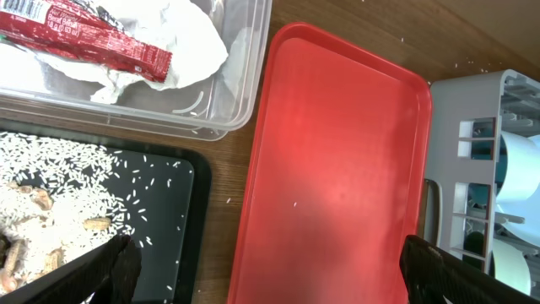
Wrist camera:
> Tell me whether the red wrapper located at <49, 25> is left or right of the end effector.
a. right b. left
b
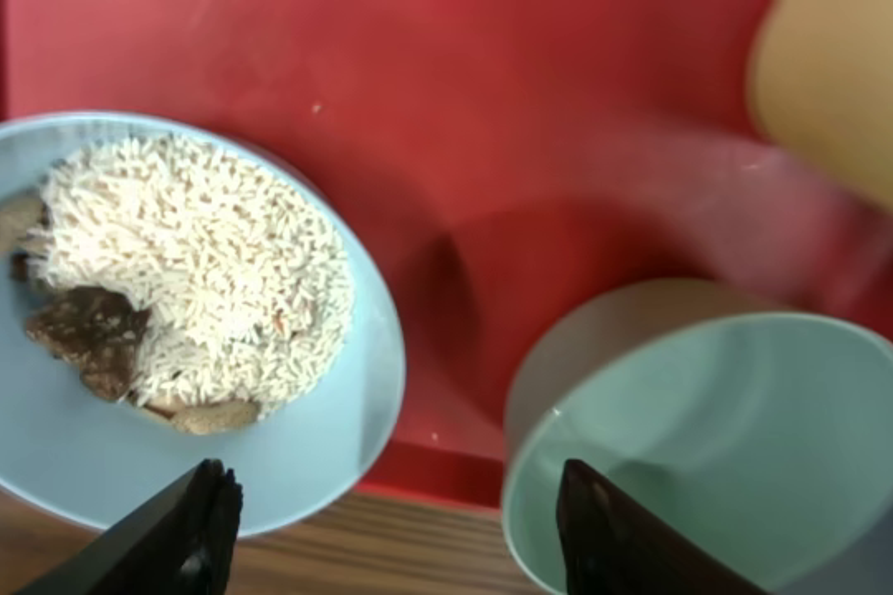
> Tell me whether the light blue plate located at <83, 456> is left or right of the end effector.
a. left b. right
a
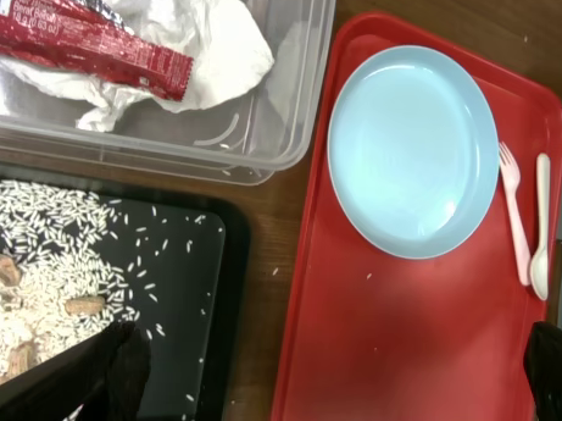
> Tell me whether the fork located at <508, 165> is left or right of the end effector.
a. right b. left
a
